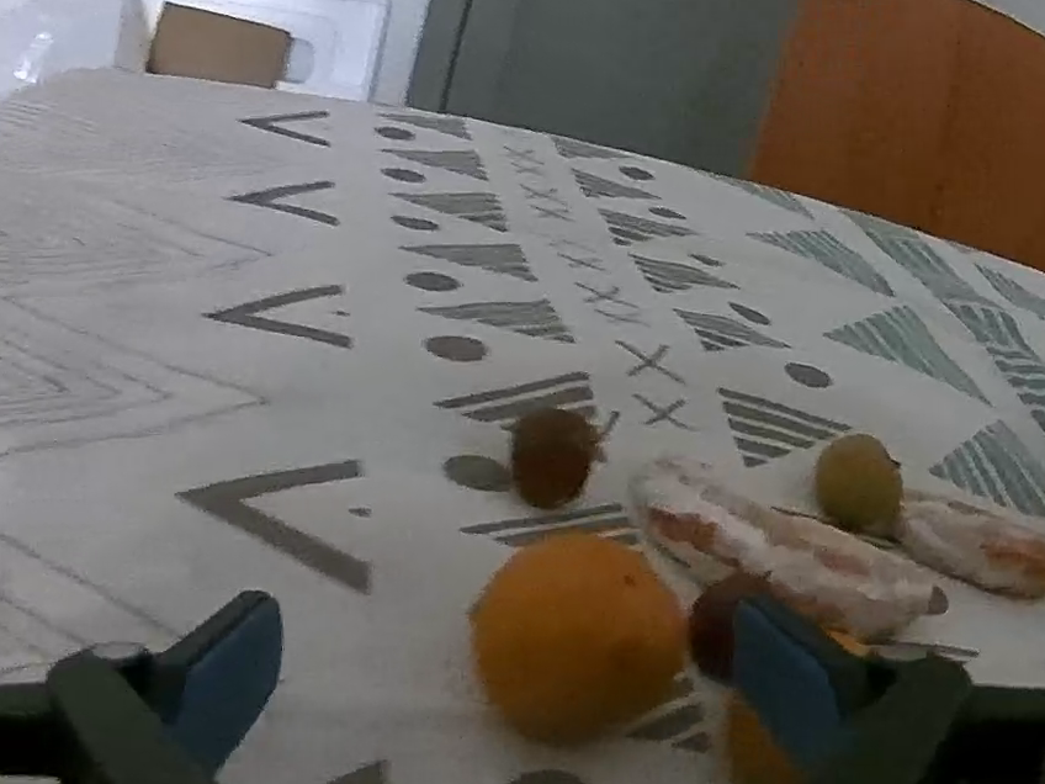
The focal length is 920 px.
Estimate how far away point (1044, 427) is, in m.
0.346
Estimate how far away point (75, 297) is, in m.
0.247
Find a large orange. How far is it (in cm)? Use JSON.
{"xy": [578, 632], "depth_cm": 16.1}
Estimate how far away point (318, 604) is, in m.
0.184
